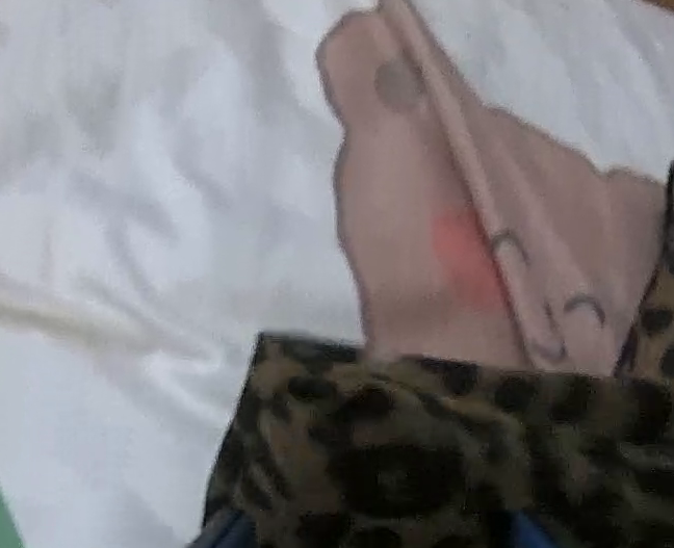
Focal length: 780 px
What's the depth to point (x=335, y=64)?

about 27.0 cm

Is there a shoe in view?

No, there is no shoe in view.

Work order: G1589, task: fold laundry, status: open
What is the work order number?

The work order number is G1589.

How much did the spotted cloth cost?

The photo doesn't show what the spotted cloth cost.

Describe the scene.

A wrinkled white fabric with a folded, pinkish-brown cartoon print fills most of the view. A dark animal-spotted cloth lies across the lower right, with blue tips at the bottom edge. A bit of green shows in the lower left corner.

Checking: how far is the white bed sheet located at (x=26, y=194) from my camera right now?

about 20.8 cm

